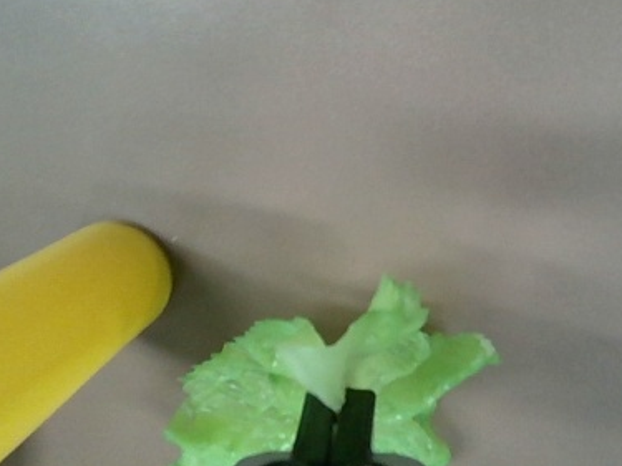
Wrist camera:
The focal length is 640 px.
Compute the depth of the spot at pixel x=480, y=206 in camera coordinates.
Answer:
234mm
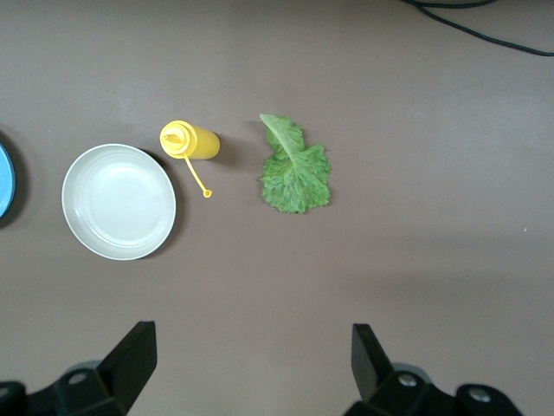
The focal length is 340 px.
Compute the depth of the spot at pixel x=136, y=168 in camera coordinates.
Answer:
565mm
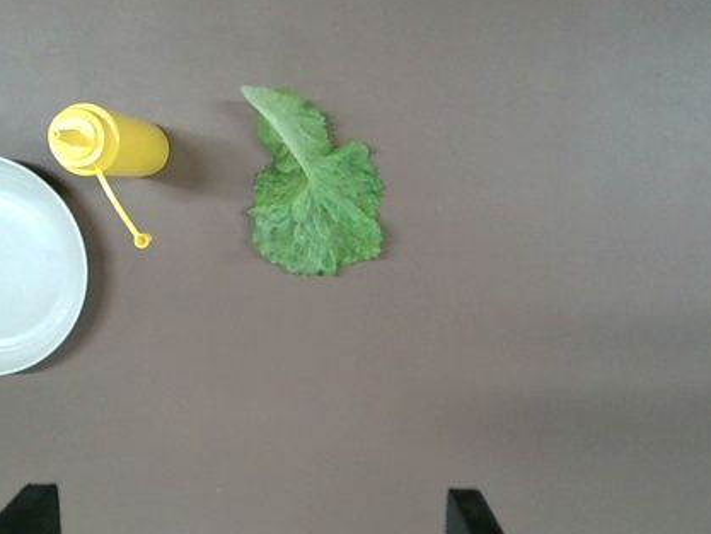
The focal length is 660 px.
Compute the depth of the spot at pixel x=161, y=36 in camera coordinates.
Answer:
548mm
